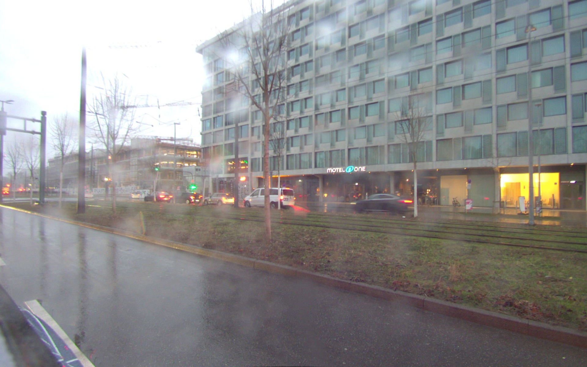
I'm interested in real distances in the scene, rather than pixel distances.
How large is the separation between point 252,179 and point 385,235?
46.2 metres

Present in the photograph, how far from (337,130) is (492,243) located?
37314 millimetres

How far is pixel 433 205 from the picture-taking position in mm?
36566

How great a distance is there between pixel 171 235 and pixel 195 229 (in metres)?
2.10

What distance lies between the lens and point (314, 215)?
683 inches

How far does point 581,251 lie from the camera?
6.43 metres

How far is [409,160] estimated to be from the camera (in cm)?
3696

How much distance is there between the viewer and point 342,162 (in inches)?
1687

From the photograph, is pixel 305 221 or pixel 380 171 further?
pixel 380 171

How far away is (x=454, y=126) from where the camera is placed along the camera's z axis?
3378 centimetres

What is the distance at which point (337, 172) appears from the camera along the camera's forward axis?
43.2 metres

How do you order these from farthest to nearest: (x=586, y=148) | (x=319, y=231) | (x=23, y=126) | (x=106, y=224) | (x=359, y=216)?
(x=586, y=148) → (x=23, y=126) → (x=359, y=216) → (x=106, y=224) → (x=319, y=231)

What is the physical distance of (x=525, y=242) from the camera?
7.68 meters

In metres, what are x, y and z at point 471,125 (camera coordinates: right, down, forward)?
(19.53, -5.94, 32.59)

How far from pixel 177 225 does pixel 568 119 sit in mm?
34298

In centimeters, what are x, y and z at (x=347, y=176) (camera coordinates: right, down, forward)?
(856, -88, 4495)

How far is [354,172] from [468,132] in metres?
14.1

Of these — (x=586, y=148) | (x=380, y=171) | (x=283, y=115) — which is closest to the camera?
(x=283, y=115)

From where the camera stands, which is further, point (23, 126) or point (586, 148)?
point (586, 148)

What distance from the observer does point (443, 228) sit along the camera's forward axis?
35.6 feet

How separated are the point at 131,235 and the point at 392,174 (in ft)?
117

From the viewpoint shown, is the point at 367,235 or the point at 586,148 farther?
the point at 586,148

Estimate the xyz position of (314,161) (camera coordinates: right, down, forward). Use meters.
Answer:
(3.93, -3.14, 46.27)
